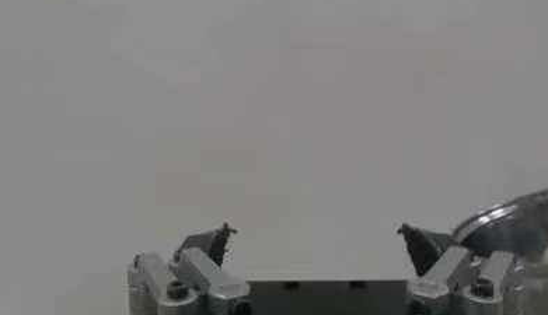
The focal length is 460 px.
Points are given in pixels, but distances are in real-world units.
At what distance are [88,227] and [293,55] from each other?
1.334 feet

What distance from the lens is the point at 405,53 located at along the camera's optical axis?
0.670m

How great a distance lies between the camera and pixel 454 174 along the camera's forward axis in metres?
0.673

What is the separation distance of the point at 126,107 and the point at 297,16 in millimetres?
294

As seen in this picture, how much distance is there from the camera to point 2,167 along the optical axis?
723mm

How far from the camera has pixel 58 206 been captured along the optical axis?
0.721 m

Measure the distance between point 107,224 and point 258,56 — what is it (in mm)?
344

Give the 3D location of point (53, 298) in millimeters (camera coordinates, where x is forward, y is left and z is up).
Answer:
(730, 336, -216)

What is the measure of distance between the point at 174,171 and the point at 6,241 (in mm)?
283

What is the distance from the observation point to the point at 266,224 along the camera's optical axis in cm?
70.2

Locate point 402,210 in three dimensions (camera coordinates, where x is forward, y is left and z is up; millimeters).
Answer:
(684, -192, -79)

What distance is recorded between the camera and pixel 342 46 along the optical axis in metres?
0.678

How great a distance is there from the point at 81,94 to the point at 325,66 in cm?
37.4

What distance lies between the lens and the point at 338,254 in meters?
0.695

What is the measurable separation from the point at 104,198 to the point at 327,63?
395 mm

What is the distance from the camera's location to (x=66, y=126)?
2.341 ft

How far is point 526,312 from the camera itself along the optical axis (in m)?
0.298

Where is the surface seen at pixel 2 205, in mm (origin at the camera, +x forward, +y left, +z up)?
(726, 417, -72)
